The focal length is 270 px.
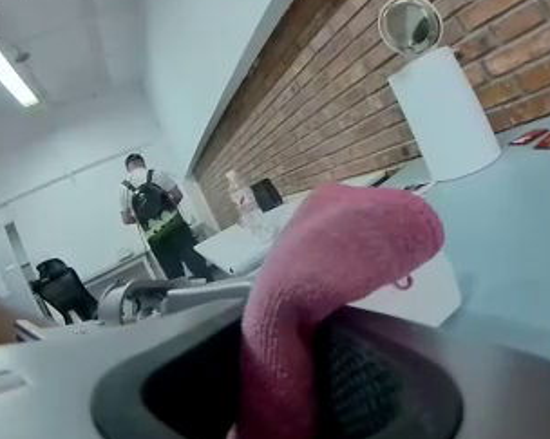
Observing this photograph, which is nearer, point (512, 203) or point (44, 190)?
point (512, 203)

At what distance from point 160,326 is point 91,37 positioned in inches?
141.20

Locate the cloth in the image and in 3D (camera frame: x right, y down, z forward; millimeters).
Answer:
(279,345), at (1, 41, 86)

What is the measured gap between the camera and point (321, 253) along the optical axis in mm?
88

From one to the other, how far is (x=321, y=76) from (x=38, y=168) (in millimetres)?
3931

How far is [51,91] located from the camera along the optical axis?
9.081 ft

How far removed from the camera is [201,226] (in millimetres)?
3770

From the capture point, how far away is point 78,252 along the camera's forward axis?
3.15 meters

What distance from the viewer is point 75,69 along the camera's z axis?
2.64m

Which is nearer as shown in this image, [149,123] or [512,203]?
[512,203]

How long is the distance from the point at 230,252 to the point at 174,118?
230.5cm

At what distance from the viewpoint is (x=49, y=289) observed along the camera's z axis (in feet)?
6.25

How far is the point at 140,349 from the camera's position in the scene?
0.06 m

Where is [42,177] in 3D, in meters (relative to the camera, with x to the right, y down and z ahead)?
(-3.100, -0.425, 2.994)

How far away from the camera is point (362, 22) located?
0.64 m

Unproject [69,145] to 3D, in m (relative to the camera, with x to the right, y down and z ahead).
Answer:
(-2.828, -0.906, 3.146)

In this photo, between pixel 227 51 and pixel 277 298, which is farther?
pixel 227 51

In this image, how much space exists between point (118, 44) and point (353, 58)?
3.27 m
